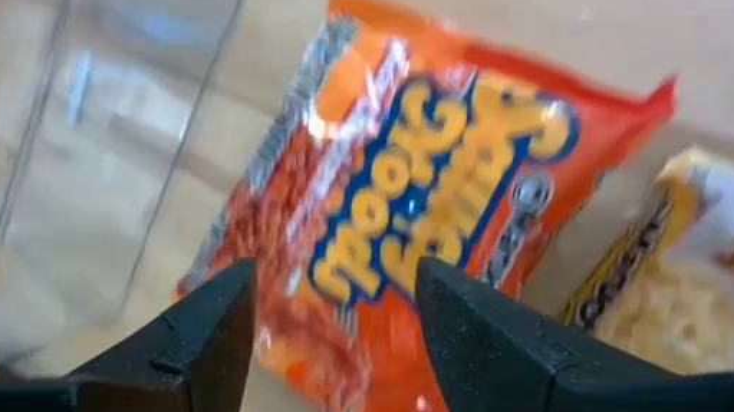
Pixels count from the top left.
[INFO] the crinkly red packet at (x=387, y=338) offset from the gripper tips along pointing direction: 0.9 inches
[INFO] alignment offset from the gripper's centerline to the crinkly red packet at (x=387, y=338): 0.6 inches to the right / 1.3 inches down
